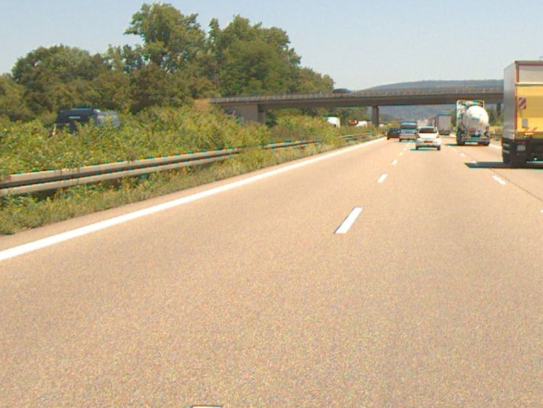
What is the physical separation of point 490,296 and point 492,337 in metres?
2.19

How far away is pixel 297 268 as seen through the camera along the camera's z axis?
47.4ft

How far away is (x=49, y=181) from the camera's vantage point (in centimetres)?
2289

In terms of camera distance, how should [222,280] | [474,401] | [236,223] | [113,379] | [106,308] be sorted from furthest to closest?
[236,223] > [222,280] > [106,308] > [113,379] > [474,401]

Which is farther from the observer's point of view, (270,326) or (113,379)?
(270,326)

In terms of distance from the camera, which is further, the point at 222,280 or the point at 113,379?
the point at 222,280

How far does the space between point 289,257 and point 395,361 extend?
22.6 feet

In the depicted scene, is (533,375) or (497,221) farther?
(497,221)

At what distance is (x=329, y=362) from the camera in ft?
28.8

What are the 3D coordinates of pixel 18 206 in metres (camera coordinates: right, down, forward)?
(-3.71, 0.01, 20.38)

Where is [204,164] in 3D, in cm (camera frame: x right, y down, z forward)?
(-194, -113, 3928)

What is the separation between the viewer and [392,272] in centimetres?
1395

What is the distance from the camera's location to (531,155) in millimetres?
51212

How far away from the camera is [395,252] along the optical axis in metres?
16.2

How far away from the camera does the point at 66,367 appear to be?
8627 mm

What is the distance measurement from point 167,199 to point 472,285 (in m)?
14.6

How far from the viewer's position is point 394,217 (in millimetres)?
22302

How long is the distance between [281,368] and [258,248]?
8218 mm

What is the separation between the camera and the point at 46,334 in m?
9.93

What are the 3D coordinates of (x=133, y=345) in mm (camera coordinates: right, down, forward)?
(-944, 929, 9500)

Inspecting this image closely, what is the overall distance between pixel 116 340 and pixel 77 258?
584 cm

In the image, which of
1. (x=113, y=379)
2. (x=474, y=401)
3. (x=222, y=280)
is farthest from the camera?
(x=222, y=280)

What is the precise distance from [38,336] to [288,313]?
2056 millimetres
